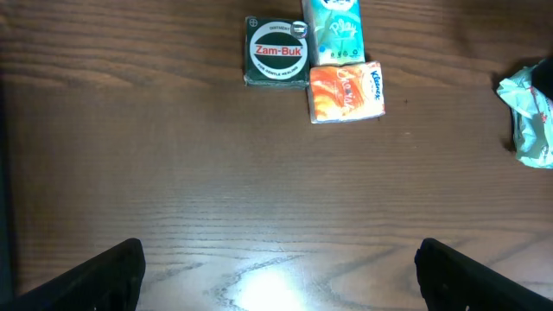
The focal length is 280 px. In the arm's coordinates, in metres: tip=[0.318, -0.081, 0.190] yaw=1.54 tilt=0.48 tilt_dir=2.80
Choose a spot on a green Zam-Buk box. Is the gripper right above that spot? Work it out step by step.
Green Zam-Buk box: at (277, 59)
Where the gripper would land: (248, 188)
Gap right in the picture ≈ 0.026 m
Gap up in the picture ≈ 0.127 m
Picture right, in the arm's axes = (cos(yaw), sin(yaw)) = (cos(1.54), sin(1.54)) = (0.031, 1.000)
Picture up, in the arm's axes = (-sin(yaw), cos(yaw)) = (-1.000, 0.031)
Move = gap right × picture right + gap up × picture up = 0.026 × (0.031, 1.000) + 0.127 × (-1.000, 0.031) = (-0.126, 0.030) m
New position = tip + move = (0.318, -0.081) + (-0.126, 0.030) = (0.192, -0.051) m
Distance to move = √((-0.126)² + 0.030²) = 0.130 m
Lined up (within 0.02 m)? 0.130 ≥ 0.02, so no
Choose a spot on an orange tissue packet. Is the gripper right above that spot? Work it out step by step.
Orange tissue packet: at (346, 90)
Where the gripper would land: (248, 188)
Gap right in the picture ≈ 0.093 m
Gap up in the picture ≈ 0.098 m
Picture right, in the arm's axes = (cos(yaw), sin(yaw)) = (cos(1.54), sin(1.54)) = (0.031, 1.000)
Picture up, in the arm's axes = (-sin(yaw), cos(yaw)) = (-1.000, 0.031)
Move = gap right × picture right + gap up × picture up = 0.093 × (0.031, 1.000) + 0.098 × (-1.000, 0.031) = (-0.095, 0.096) m
New position = tip + move = (0.318, -0.081) + (-0.095, 0.096) = (0.223, 0.015) m
Distance to move = √((-0.095)² + 0.096²) = 0.135 m
Lined up (within 0.02 m)? 0.135 ≥ 0.02, so no
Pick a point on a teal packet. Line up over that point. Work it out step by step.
Teal packet: at (331, 15)
Where the gripper would land: (248, 188)
Gap right in the picture ≈ 0.076 m
Gap up in the picture ≈ 0.168 m
Picture right, in the arm's axes = (cos(yaw), sin(yaw)) = (cos(1.54), sin(1.54)) = (0.031, 1.000)
Picture up, in the arm's axes = (-sin(yaw), cos(yaw)) = (-1.000, 0.031)
Move = gap right × picture right + gap up × picture up = 0.076 × (0.031, 1.000) + 0.168 × (-1.000, 0.031) = (-0.166, 0.081) m
New position = tip + move = (0.318, -0.081) + (-0.166, 0.081) = (0.152, 0.000) m
Distance to move = √((-0.166)² + 0.081²) = 0.185 m
Lined up before moving (within 0.02 m)? 0.185 ≥ 0.02, so no
